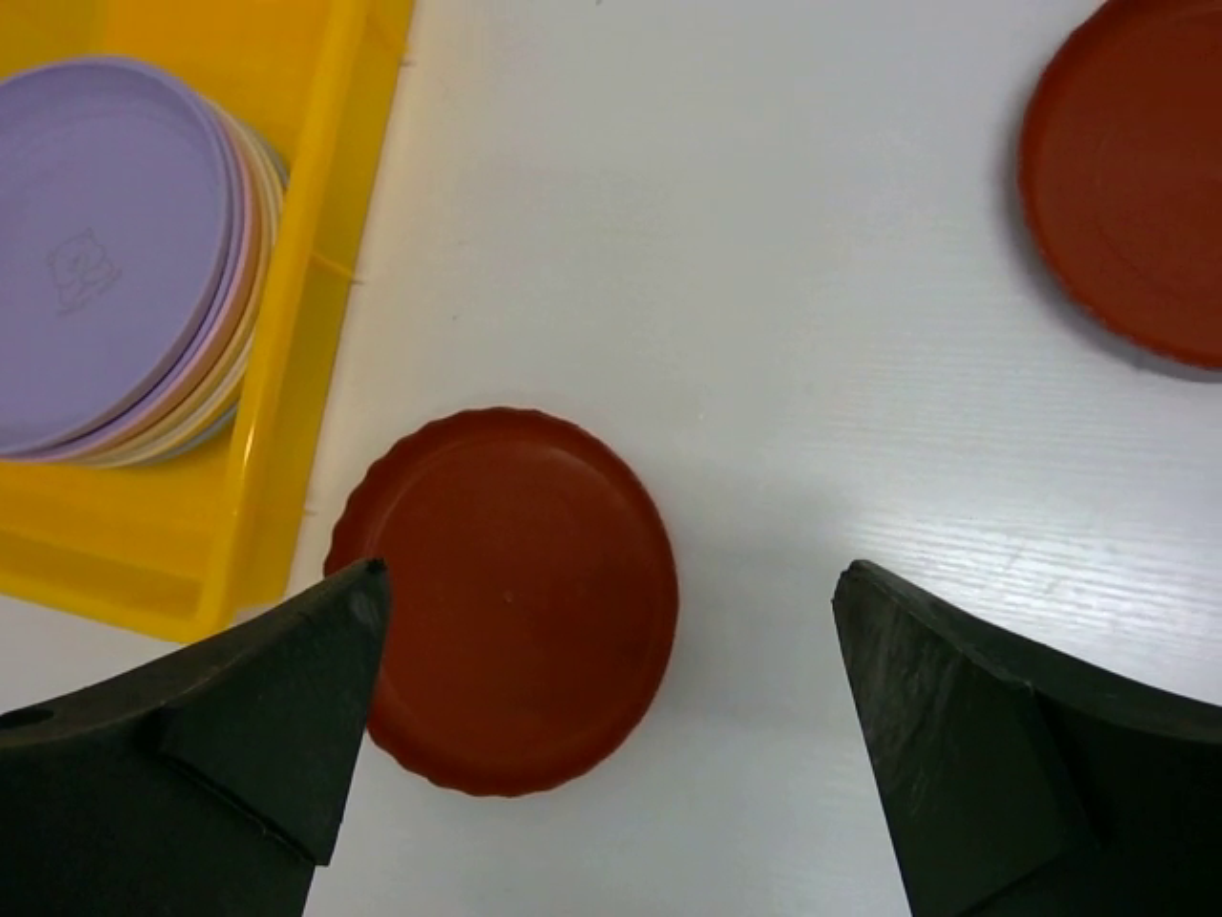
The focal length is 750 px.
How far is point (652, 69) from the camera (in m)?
0.37
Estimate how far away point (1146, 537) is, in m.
0.29
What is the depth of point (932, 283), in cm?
32.4
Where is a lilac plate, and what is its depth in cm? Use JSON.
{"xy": [117, 209], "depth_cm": 36.2}
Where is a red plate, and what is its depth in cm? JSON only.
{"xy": [524, 545], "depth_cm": 35.2}
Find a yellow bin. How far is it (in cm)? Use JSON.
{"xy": [159, 549], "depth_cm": 40.2}
